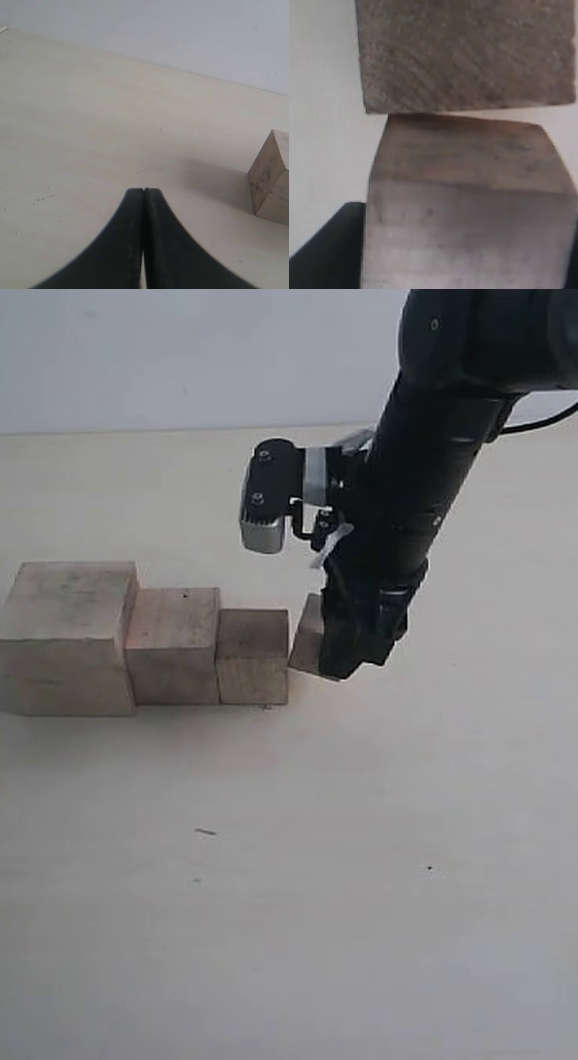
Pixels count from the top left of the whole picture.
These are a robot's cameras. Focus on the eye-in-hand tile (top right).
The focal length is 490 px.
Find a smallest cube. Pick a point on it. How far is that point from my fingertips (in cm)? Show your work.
Where the fingertips would meet: pixel (451, 232), depth: about 12.0 cm
Smallest cube: pixel (467, 250), depth: about 8.9 cm
Forward = object depth - fingertip depth = 8.9 - 12.0 = -3.1 cm
Right of the fingertips: about 0.3 cm
Down from the fingertips: about -0.5 cm
Total distance = sqrt(forward^2 + right^2 + down^2) = sqrt((-3.1)^2 + 0.3^2 + (-0.5)^2) = 3.2 cm
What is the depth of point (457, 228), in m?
0.088
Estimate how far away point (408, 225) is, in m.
0.088
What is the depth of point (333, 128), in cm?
15.7
